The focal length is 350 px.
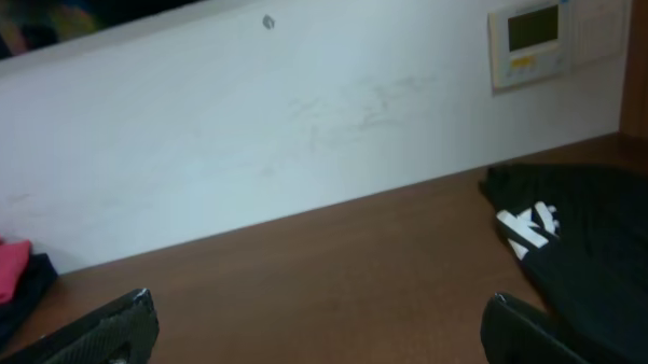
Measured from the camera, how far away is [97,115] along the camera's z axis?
1.906 feet

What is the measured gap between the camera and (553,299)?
1.128 feet

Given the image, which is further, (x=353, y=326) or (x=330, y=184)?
(x=330, y=184)

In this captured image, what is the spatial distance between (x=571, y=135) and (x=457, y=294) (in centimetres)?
45.8

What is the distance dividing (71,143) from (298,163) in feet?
1.292

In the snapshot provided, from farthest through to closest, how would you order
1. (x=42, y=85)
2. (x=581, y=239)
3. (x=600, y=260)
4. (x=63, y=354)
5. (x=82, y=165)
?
(x=82, y=165) > (x=42, y=85) > (x=581, y=239) > (x=600, y=260) > (x=63, y=354)

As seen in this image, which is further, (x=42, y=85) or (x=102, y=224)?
(x=102, y=224)

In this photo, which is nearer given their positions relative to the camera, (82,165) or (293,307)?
(293,307)

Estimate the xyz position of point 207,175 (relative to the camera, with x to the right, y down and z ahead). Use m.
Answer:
(-0.212, -0.013, 0.635)

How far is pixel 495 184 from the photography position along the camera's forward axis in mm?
575

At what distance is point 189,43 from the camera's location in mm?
552

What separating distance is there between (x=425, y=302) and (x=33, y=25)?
0.695 meters

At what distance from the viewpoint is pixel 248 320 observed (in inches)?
17.42

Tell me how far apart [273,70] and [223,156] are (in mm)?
176

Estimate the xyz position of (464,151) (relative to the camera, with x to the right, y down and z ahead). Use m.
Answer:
(0.260, -0.057, 0.653)

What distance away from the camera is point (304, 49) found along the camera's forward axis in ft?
1.864

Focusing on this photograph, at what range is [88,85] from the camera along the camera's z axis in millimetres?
563

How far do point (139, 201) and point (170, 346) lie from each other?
309mm

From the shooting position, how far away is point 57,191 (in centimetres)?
62.6

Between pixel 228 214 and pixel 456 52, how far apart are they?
499mm

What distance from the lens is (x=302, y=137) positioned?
24.56 inches

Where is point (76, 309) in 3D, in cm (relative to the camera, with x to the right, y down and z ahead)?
(-40.8, 21.0, 56.5)

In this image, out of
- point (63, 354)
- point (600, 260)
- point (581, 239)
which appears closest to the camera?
point (63, 354)
